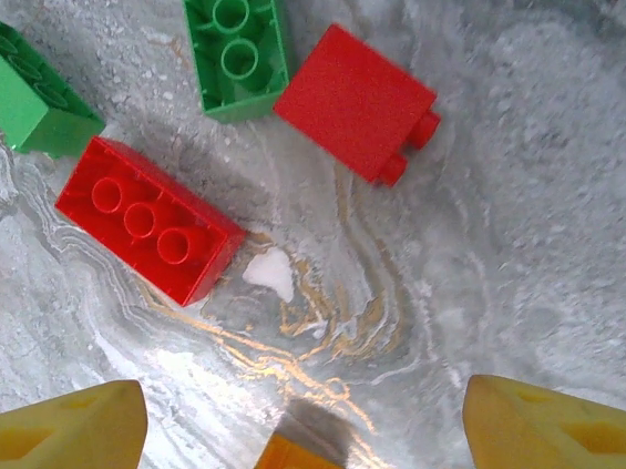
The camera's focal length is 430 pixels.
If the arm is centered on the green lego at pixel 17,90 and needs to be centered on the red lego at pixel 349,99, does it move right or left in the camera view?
right
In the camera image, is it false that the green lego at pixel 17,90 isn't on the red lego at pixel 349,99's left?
yes
